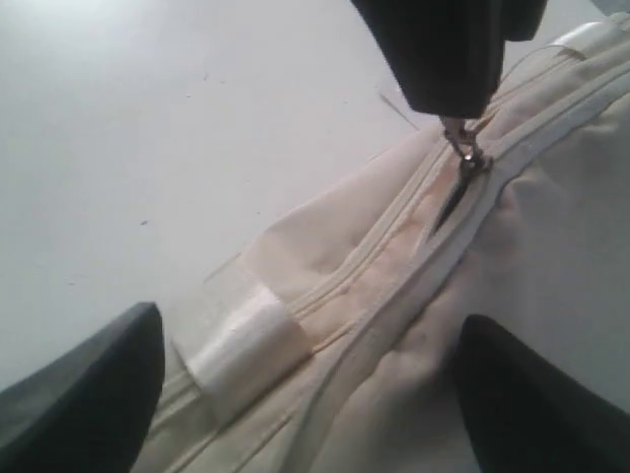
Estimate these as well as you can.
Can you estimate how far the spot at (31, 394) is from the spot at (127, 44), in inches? 13.1 in or so.
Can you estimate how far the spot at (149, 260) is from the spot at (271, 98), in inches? 5.4 in or so.
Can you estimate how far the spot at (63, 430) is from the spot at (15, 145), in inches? 11.2 in or so.
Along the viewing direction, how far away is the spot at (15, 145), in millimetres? I'd say 307 mm.
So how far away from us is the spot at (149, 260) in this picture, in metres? It's 0.277 m away.
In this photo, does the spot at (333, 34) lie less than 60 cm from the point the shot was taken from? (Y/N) Y
